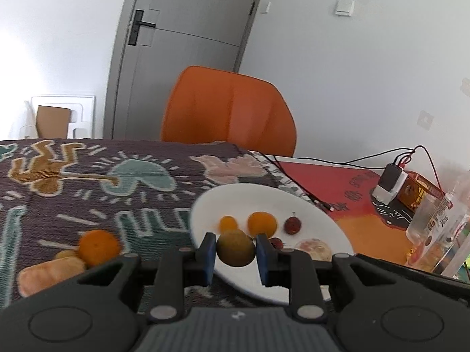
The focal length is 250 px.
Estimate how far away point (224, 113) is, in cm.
81.2
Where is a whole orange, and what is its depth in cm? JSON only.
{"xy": [98, 246], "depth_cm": 19.9}
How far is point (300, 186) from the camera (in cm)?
47.6
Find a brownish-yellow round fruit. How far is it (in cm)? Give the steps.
Location: (235, 248)
Edge pixels: (223, 261), (248, 236)
Span in pixels = √((248 - 223)² + (261 - 236)²) = 35 px
Actual span ≈ 2.0 cm
Distance = focal length · actual span / span in pixels = 250 · 2.0 / 35 = 14.3 cm
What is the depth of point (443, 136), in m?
0.59
